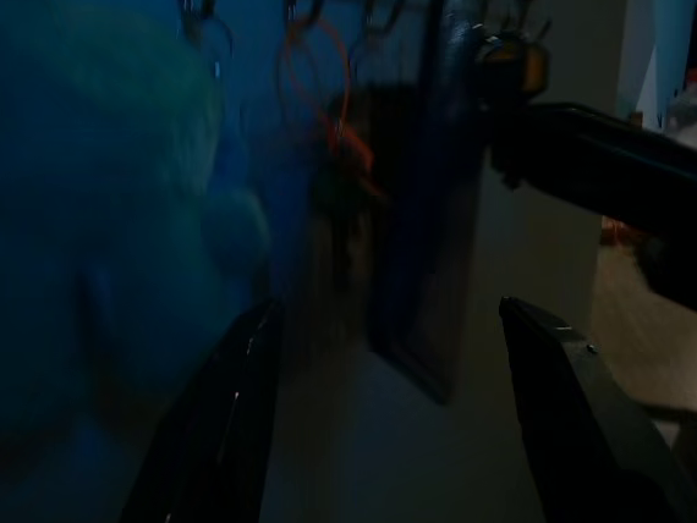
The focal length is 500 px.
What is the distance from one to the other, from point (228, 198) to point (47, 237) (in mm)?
42

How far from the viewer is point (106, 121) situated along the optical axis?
0.106 m

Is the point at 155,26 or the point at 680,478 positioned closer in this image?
the point at 680,478

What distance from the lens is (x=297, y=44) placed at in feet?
0.617

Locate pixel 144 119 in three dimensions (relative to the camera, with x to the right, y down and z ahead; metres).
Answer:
(-0.045, -0.031, 0.111)

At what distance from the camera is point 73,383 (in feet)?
0.391

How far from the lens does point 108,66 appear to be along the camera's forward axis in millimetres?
108

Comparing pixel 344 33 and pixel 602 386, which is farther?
pixel 344 33

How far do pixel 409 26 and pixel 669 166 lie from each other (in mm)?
139

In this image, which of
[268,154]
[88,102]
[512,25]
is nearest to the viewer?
[88,102]

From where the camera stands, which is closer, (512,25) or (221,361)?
(221,361)

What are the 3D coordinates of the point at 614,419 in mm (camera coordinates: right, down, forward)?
(38, 22, 70)

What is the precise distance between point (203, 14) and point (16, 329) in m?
0.110

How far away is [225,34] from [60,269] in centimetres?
9.8

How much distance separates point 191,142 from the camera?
119 millimetres

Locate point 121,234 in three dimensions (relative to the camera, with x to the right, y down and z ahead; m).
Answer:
(-0.051, -0.006, 0.113)

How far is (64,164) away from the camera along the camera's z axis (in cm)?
10.5

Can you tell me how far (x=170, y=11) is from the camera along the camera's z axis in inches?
6.04

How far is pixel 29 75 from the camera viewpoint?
0.334 feet

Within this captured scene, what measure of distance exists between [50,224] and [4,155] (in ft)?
0.052

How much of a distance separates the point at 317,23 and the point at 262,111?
46 millimetres

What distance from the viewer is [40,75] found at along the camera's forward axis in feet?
0.336

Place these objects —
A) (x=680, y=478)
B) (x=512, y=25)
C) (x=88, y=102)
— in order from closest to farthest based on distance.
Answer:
1. (x=680, y=478)
2. (x=88, y=102)
3. (x=512, y=25)
